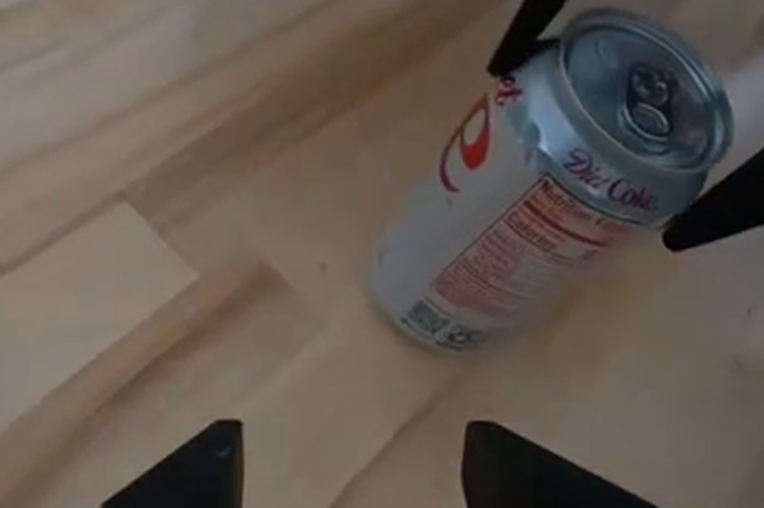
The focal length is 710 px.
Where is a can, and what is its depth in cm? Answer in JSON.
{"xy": [548, 184], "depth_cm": 18.6}
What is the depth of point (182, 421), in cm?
24.3
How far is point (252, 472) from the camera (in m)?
0.243
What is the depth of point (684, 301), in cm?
33.3
